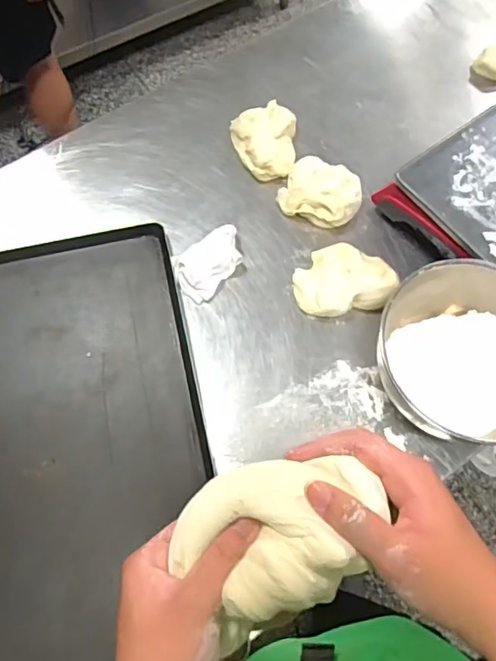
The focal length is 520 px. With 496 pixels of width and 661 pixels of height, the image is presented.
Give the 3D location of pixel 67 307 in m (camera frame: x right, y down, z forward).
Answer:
(-0.263, -0.034, 0.760)

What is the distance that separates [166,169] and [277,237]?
217mm

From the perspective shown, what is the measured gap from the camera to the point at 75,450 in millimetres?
683

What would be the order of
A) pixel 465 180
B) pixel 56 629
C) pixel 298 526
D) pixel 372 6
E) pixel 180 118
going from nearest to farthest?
pixel 298 526
pixel 56 629
pixel 465 180
pixel 180 118
pixel 372 6

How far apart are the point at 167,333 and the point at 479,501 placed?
1054 mm

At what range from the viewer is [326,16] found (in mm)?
1011

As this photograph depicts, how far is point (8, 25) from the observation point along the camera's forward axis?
1.253 meters

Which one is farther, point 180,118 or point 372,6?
point 372,6

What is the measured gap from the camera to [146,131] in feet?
2.876

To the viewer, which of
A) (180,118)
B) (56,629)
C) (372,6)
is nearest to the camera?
(56,629)

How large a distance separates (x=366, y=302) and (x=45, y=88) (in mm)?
1119

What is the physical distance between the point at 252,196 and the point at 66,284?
12.47 inches

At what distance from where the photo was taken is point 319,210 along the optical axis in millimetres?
786

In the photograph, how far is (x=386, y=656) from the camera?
1.529ft

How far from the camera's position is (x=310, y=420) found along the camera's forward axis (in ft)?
2.299

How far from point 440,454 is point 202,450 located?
1.015 ft

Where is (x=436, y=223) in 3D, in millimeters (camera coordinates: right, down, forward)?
(255, -146, 708)

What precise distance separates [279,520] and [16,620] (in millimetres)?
478

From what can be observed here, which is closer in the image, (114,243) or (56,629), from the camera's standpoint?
(56,629)

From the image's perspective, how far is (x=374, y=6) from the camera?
40.08 inches

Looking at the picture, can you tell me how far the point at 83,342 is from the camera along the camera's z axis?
73.9cm

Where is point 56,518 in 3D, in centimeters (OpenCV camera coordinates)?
(-23.8, 23.5, 65.1)

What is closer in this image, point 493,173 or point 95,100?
point 493,173
